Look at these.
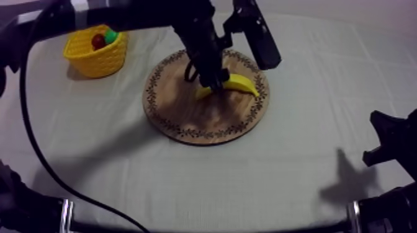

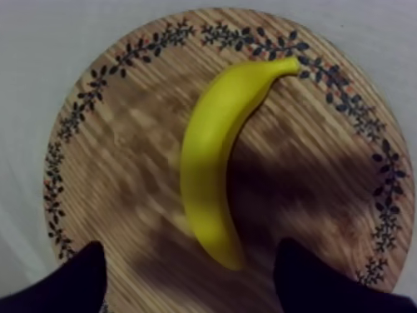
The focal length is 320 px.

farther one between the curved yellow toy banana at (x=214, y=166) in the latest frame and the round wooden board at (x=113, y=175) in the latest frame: round wooden board
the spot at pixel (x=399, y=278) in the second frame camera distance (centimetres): 22.2
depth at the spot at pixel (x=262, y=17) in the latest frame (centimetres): 23.9
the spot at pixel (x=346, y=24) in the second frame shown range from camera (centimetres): 22.0
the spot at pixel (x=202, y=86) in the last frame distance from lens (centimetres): 26.0
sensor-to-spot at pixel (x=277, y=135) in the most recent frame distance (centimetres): 24.5
